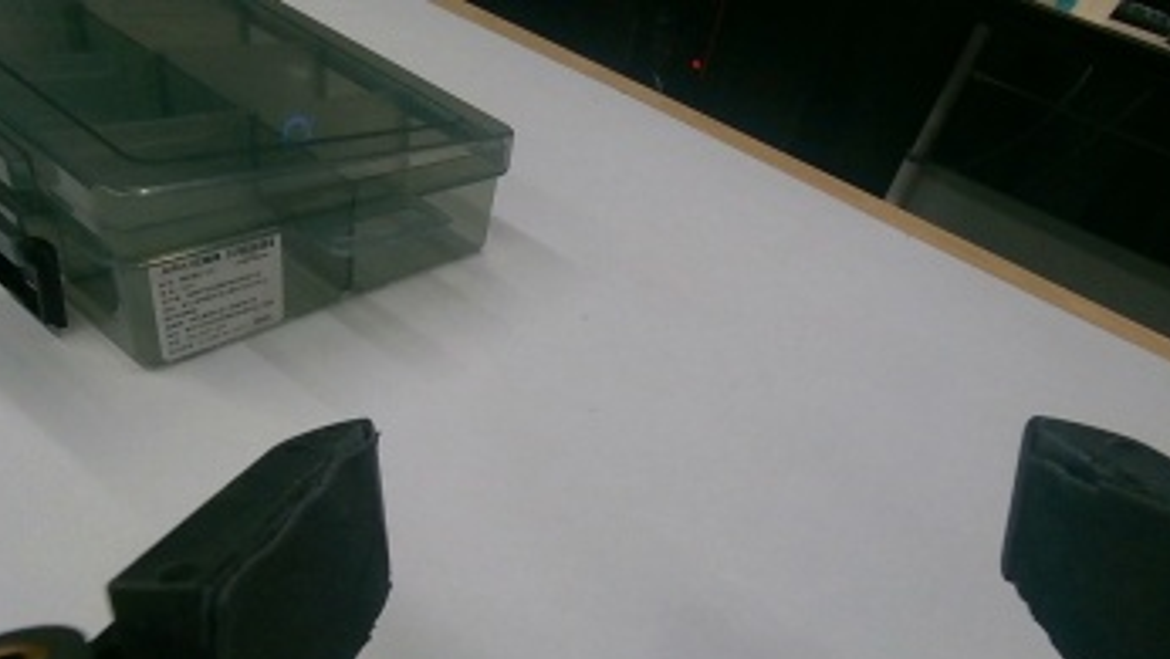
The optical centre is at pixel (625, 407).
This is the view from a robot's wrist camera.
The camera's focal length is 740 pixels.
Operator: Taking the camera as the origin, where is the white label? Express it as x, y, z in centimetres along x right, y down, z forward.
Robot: -10.6, -3.1, 18.9
